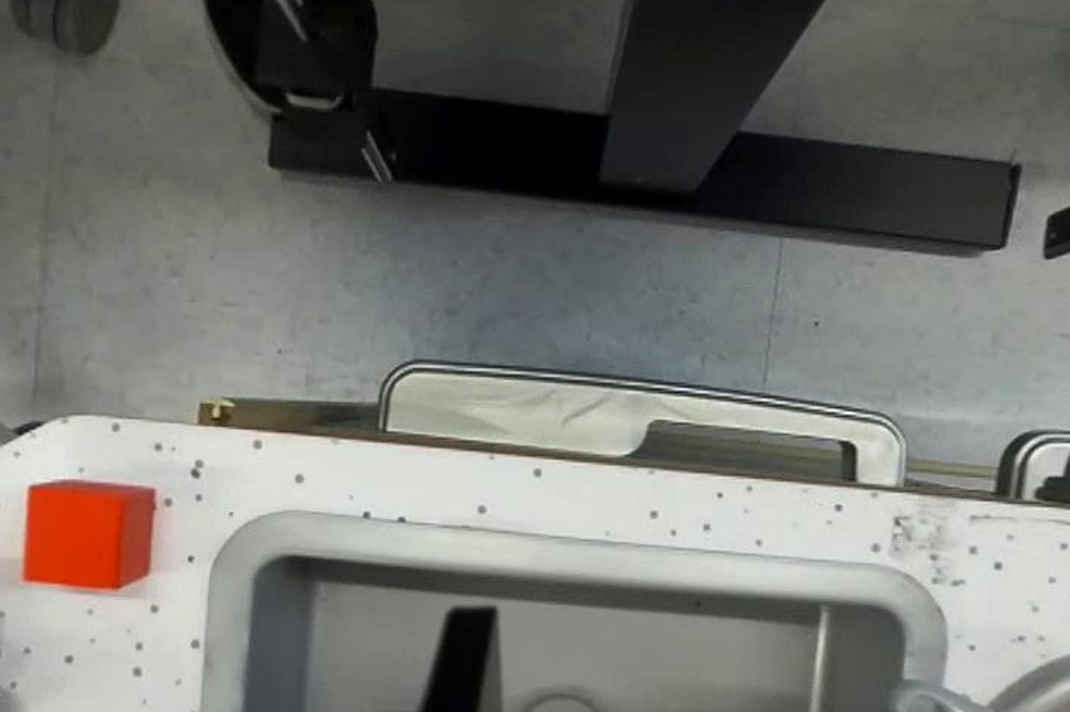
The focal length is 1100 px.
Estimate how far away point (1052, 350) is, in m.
0.922
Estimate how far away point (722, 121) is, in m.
0.650
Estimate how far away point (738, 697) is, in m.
0.435
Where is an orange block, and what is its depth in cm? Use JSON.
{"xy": [87, 516], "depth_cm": 34.4}
